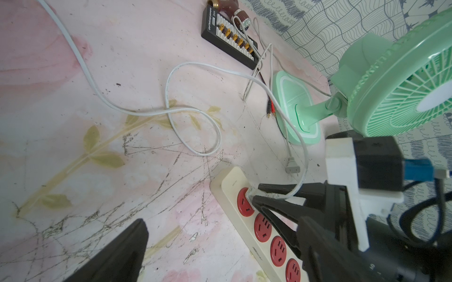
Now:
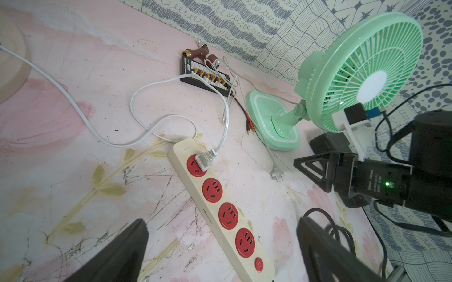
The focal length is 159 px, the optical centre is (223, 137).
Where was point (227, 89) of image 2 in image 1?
[254, 59]
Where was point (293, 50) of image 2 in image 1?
[332, 28]
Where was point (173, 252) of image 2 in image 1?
[173, 241]
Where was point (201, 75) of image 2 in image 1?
[227, 35]
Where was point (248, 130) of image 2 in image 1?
[269, 113]
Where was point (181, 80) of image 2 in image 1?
[202, 35]
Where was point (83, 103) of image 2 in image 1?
[77, 39]
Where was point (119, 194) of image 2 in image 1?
[115, 166]
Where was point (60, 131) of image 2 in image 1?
[43, 71]
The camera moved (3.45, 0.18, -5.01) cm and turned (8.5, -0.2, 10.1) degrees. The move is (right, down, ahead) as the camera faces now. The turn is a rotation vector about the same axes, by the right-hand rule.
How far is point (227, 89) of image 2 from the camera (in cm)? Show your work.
Match in image 1: (254, 59)
Lens distortion: small, but non-square pixels can throw off triangulation
Estimated depth ≈ 43.8 cm
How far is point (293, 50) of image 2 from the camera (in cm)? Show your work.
Match in image 1: (332, 28)
Lens distortion: small, but non-square pixels can throw off triangulation
Estimated depth ≈ 64.6 cm
